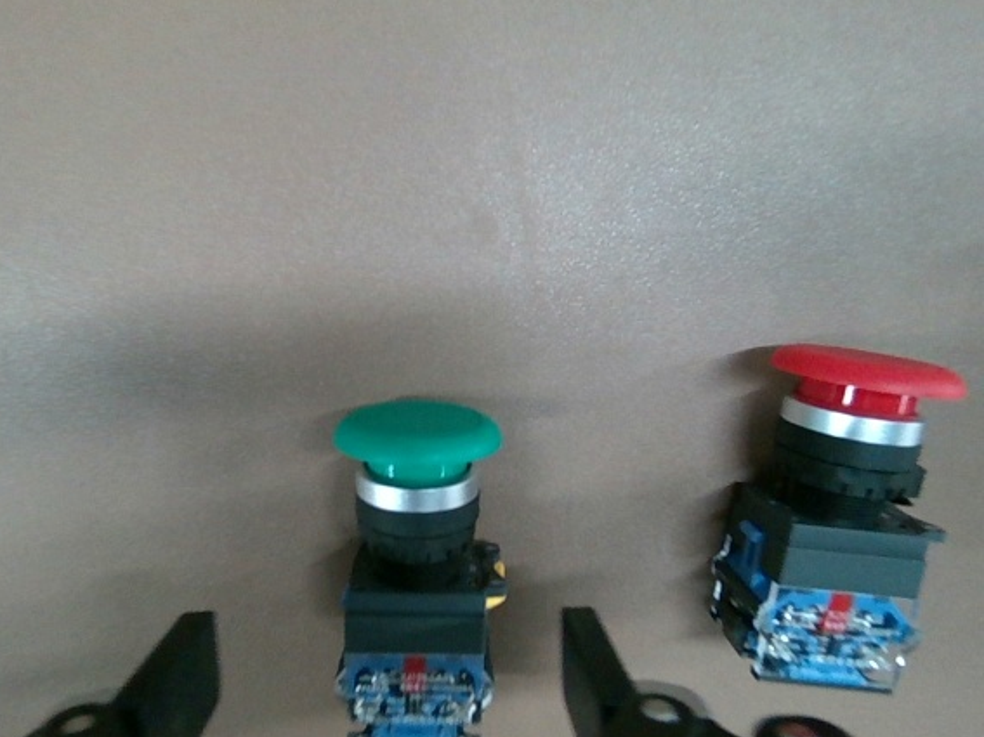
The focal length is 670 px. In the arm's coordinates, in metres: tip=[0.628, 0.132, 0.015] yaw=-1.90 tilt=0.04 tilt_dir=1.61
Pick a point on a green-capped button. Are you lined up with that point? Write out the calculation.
Green-capped button: at (419, 443)
Going straight down, the gripper lands at: (388, 628)
Gap right in the image: about 0.008 m
Gap up in the image: about 0.049 m
Image right, in the arm's axes = (cos(yaw), sin(yaw)) = (cos(-1.90), sin(-1.90)) = (-0.323, -0.946)
Image up, in the arm's axes = (-sin(yaw), cos(yaw)) = (0.946, -0.323)
Move = gap right * image right + gap up * image up = 0.008 * (-0.323, -0.946) + 0.049 * (0.946, -0.323) = (0.044, -0.023) m
Target = tip + move = (0.628, 0.132) + (0.044, -0.023) = (0.672, 0.109) m
Distance to move = sqrt(0.044^2 + (-0.023)^2) = 0.050 m
Lined up (within 0.02 m)? 0.050 >= 0.02, so no
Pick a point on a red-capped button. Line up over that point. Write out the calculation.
Red-capped button: at (863, 382)
Going straight down, the gripper lands at: (388, 628)
Gap right in the image: about 0.105 m
Gap up in the image: about 0.061 m
Image right, in the arm's axes = (cos(yaw), sin(yaw)) = (cos(-1.90), sin(-1.90)) = (-0.323, -0.946)
Image up, in the arm's axes = (-sin(yaw), cos(yaw)) = (0.946, -0.323)
Move = gap right * image right + gap up * image up = 0.105 * (-0.323, -0.946) + 0.061 * (0.946, -0.323) = (0.024, -0.119) m
Target = tip + move = (0.628, 0.132) + (0.024, -0.119) = (0.652, 0.013) m
Distance to move = sqrt(0.024^2 + (-0.119)^2) = 0.121 m
Lined up to begin with (within 0.02 m)? 0.121 >= 0.02, so no
